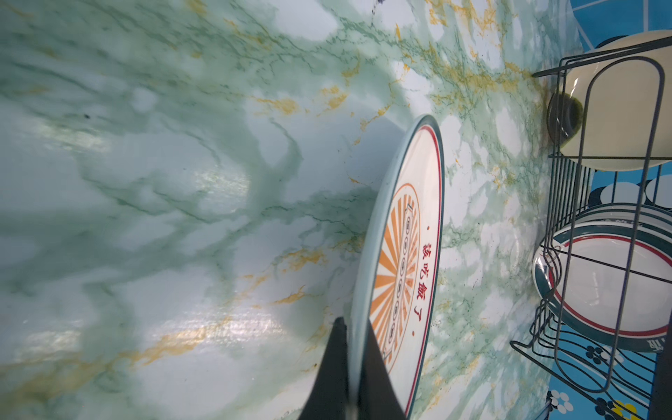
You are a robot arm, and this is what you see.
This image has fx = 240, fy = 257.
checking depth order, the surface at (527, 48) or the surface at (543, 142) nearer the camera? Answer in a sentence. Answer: The surface at (527, 48) is closer to the camera.
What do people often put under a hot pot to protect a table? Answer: A trivet
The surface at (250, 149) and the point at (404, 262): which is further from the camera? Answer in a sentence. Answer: The more distant is the point at (404, 262).
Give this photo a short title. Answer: Plate in a Gripper
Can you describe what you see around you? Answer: A white plate with an orange sunburst design and red Chinese characters is held on edge above a green and white marbled surface. On the right is a dark wire rack with more dishes in it, standing over a blue patterned area.
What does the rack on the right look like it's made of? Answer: It looks like it's made of dark metal wire.
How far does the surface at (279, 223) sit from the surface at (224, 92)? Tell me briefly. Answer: About 66 millimetres apart.
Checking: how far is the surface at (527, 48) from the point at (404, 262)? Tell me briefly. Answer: Roughly 318 millimetres in a straight line.
